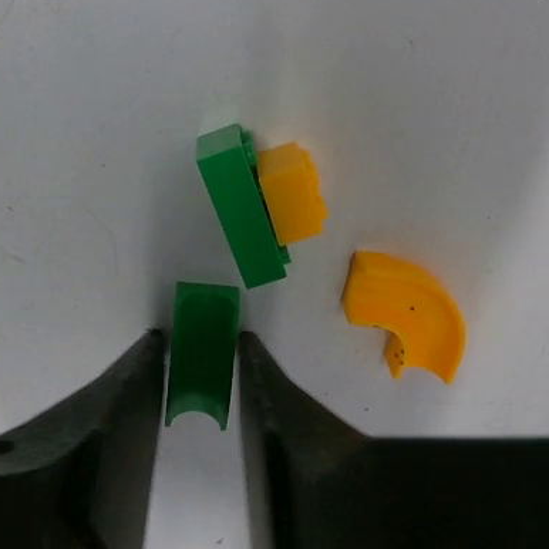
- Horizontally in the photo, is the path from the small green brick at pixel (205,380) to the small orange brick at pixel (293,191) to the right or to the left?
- Right.
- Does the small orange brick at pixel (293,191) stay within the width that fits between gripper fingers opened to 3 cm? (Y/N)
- Y.
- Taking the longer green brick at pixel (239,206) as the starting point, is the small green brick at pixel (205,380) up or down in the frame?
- Down.
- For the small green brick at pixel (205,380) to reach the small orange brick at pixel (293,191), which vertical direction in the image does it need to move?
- Up.
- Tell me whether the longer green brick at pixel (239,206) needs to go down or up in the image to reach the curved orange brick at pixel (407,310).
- Down.
